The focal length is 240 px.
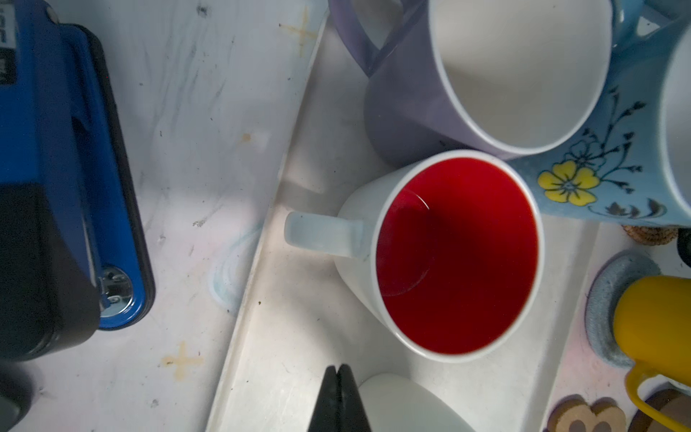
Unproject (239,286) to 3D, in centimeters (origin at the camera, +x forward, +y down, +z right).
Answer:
(16.3, 3.2, -6.5)

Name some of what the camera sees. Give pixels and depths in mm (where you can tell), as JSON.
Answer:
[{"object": "white cup", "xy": [404, 408]}, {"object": "blue stapler", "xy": [63, 168], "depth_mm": 109}, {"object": "red-inside cup", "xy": [456, 254]}]

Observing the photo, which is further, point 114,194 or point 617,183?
point 114,194

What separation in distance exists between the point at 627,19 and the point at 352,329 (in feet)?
0.661

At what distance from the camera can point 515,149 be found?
0.096 meters

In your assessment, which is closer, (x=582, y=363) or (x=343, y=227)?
(x=343, y=227)

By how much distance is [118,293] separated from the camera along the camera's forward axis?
0.141m

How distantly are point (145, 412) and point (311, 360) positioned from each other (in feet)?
0.363

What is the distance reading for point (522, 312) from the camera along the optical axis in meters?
0.111

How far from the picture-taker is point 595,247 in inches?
9.11

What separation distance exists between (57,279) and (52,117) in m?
0.068

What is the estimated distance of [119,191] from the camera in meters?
0.139

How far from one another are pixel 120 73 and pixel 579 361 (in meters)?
0.430

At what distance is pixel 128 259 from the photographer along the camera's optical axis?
142 mm

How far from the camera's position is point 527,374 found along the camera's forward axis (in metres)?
0.221

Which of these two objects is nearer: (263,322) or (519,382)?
(263,322)

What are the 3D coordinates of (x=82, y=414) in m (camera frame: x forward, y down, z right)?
(0.150, 0.104, -0.159)

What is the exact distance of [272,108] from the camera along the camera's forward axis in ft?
0.527
